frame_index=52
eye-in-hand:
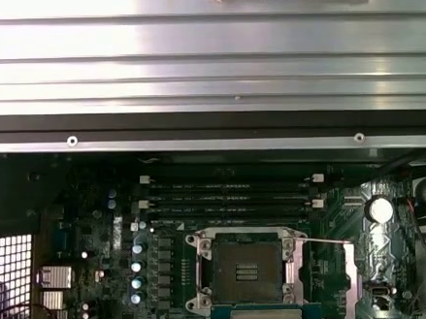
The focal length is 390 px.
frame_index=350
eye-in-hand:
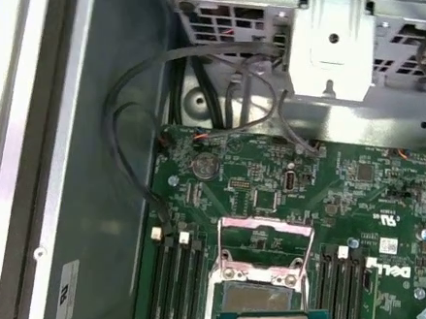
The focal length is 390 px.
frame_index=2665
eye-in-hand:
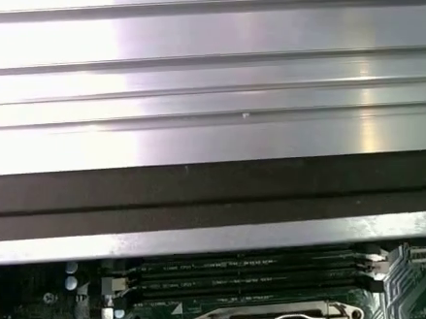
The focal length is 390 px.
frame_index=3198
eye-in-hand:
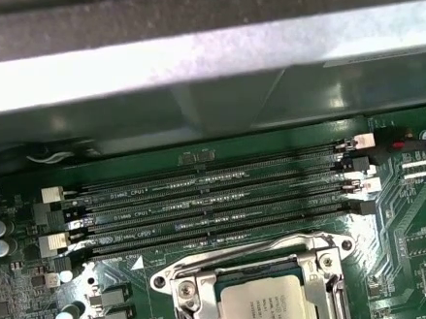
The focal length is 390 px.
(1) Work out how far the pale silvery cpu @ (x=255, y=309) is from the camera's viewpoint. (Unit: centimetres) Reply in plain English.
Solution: 17.8 centimetres.
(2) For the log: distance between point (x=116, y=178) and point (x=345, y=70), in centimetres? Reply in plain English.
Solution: Roughly 12.8 centimetres.
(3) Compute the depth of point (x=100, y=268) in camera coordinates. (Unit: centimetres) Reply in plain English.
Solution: I'd estimate 18.8 centimetres.
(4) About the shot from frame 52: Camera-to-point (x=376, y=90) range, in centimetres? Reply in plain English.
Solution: I'd say 34.7 centimetres.
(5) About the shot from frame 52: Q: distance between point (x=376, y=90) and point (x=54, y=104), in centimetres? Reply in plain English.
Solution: Straight line: 30.3 centimetres.
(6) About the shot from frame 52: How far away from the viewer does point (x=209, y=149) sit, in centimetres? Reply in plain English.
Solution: Depth: 18.5 centimetres.
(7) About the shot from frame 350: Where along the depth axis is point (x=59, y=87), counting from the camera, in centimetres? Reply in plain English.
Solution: Point (x=59, y=87) sits about 16.1 centimetres away.
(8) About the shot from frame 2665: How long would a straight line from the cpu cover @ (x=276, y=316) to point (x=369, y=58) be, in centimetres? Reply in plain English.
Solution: Just about 18.2 centimetres.
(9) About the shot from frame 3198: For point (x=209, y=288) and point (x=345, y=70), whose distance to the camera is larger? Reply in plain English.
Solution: It would be point (x=209, y=288).
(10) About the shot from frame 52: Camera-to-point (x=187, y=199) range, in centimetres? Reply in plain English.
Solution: Its depth is about 33.1 centimetres.
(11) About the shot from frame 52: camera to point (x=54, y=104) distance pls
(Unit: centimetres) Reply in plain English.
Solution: I'd say 38.0 centimetres.
